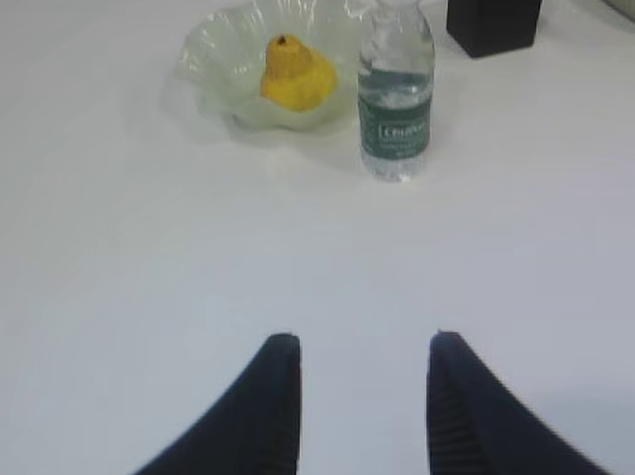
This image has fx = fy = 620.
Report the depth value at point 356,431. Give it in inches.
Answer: Approximately 15.2 in.
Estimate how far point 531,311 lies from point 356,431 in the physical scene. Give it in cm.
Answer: Approximately 15.0 cm.
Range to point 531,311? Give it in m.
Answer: Approximately 0.432 m.
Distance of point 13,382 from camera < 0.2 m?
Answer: No.
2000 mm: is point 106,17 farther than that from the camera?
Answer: No.
